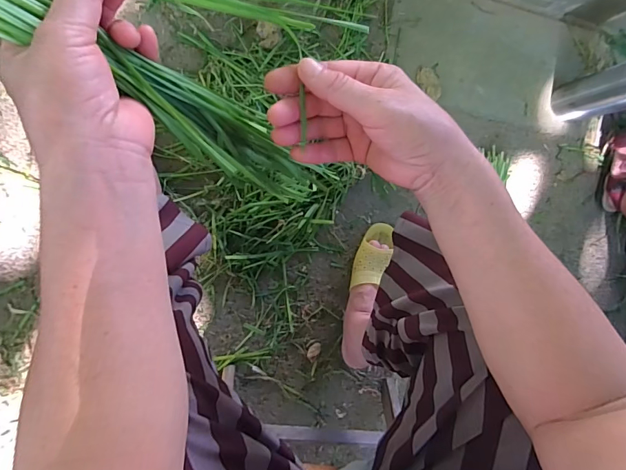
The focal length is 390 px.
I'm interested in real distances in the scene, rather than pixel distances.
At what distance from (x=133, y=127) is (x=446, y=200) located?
0.21 m

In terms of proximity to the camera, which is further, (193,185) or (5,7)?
(193,185)

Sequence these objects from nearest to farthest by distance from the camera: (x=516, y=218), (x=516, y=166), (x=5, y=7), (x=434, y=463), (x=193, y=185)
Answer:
(x=5, y=7)
(x=516, y=218)
(x=434, y=463)
(x=193, y=185)
(x=516, y=166)

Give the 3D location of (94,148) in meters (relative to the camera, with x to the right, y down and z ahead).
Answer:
(-0.117, -0.047, 0.212)

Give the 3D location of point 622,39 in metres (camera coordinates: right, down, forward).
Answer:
(0.693, -0.437, 0.797)

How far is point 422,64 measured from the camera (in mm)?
737

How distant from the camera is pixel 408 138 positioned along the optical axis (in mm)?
253

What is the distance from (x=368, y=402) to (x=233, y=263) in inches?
15.63

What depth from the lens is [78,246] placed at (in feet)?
0.71

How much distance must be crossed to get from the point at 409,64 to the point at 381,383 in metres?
0.64

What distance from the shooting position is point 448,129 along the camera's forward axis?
254mm

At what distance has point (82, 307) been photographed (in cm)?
22.3

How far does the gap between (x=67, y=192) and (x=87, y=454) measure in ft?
0.46

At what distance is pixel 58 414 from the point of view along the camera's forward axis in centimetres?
22.4

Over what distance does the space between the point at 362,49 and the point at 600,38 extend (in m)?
0.56

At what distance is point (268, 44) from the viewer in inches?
26.76

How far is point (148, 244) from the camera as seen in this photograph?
0.794ft

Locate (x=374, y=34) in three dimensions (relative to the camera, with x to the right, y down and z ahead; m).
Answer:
(0.121, -0.388, 0.715)

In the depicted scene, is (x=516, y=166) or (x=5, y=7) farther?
(x=516, y=166)

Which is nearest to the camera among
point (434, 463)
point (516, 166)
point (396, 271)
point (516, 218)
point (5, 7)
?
point (5, 7)

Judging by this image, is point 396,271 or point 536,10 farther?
point 536,10

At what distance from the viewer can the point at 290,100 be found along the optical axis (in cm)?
27.4

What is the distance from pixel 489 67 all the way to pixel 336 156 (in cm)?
63.4
